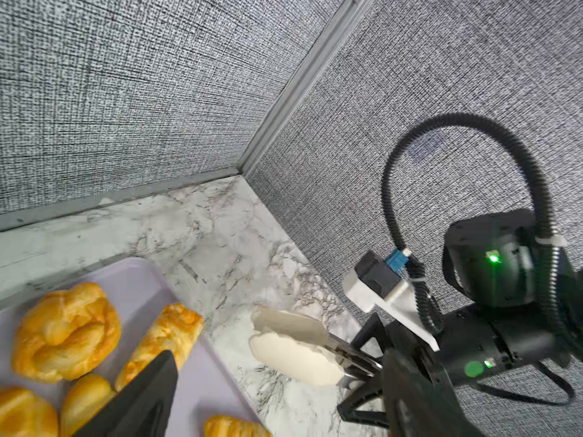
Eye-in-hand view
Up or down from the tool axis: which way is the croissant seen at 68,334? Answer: down
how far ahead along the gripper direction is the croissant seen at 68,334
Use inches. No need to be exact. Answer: 4
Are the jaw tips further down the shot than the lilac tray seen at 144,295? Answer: yes
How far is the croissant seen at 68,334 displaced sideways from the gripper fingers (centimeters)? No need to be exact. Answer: 20 left
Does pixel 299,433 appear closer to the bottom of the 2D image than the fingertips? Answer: yes
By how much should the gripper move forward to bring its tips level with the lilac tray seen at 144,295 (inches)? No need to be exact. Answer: 8
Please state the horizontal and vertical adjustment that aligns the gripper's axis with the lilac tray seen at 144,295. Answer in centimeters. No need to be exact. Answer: 18 left / 15 down
